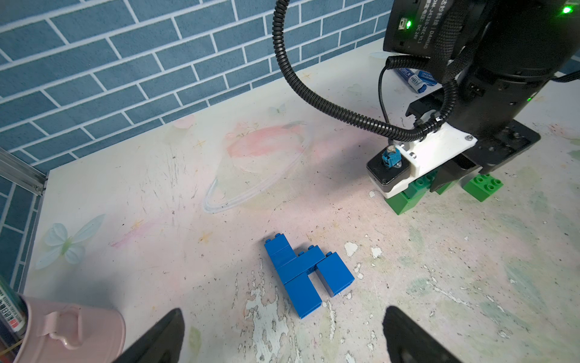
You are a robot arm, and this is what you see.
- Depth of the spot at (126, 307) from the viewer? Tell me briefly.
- Approximately 0.290 m.
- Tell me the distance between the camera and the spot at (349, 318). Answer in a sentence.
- I'd say 0.255 m.
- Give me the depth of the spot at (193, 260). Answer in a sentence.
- It's about 0.314 m away.
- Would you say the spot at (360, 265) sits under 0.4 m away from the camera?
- yes
